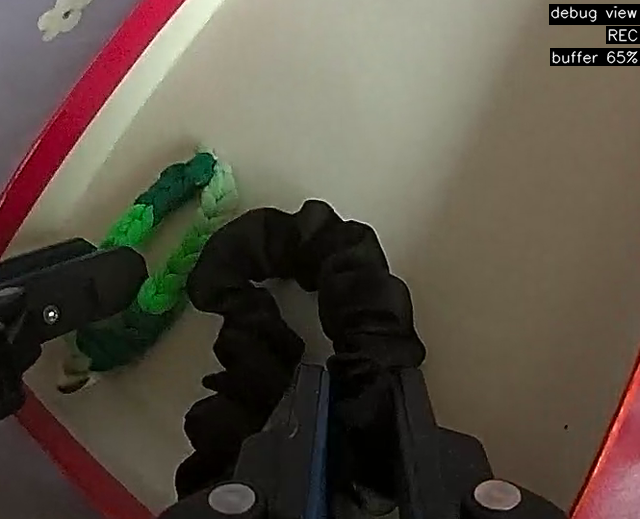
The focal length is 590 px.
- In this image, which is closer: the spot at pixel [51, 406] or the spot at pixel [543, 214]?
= spot at pixel [543, 214]
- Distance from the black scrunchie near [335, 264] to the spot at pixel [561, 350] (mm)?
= 56
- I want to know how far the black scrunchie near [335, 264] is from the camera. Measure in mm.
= 140
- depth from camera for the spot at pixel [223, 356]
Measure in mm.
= 140
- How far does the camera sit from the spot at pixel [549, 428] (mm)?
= 117
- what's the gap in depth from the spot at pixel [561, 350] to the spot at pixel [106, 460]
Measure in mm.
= 34
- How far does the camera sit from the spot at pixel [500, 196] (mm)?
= 148
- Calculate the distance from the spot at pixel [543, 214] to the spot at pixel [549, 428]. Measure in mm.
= 54
